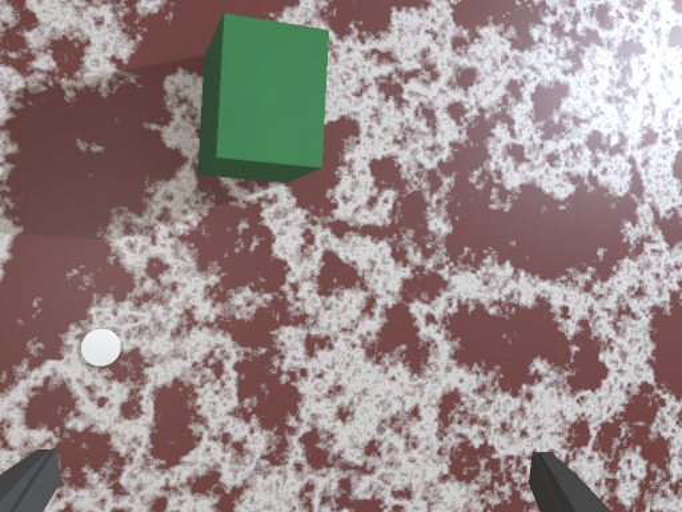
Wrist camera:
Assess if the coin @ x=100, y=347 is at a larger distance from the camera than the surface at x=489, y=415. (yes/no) no
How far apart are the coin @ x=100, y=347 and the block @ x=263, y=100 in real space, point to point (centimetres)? 18 cm or so.
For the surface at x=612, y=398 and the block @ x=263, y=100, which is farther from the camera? The surface at x=612, y=398 sits farther back.
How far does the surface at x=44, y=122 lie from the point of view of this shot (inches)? Roughly 16 in.
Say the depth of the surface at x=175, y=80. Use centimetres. It's about 43 cm away.
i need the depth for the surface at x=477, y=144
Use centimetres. The depth is 50 cm.
